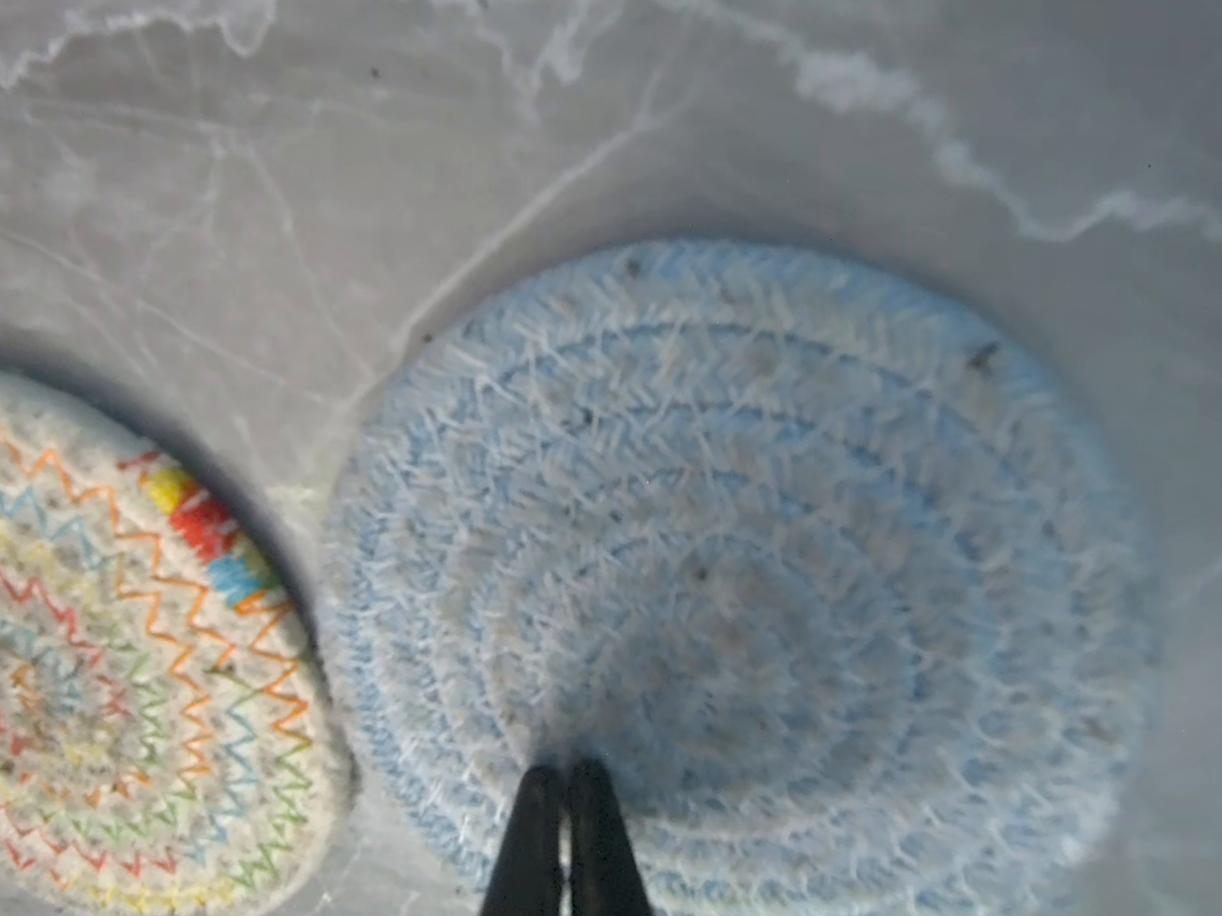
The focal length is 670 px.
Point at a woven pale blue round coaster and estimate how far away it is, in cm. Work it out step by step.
Location: (733, 527)
Opposite edges: (377, 413), (1115, 805)
Apparent size = √((1115 − 377)² + (805 − 413)²) = 836 px
Real size ≈ 10.3 cm
Distance = focal length × real size ÷ apparent size = 670 × 10.3 ÷ 836 = 8.3 cm
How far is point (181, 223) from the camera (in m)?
0.086
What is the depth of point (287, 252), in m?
0.084
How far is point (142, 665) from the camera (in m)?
0.106
